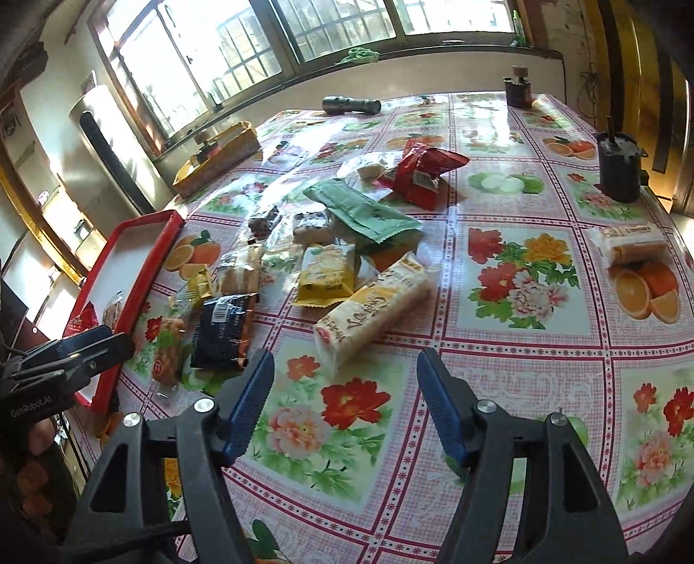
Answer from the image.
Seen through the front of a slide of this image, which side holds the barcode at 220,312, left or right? Left
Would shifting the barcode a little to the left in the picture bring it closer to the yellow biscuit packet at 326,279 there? No
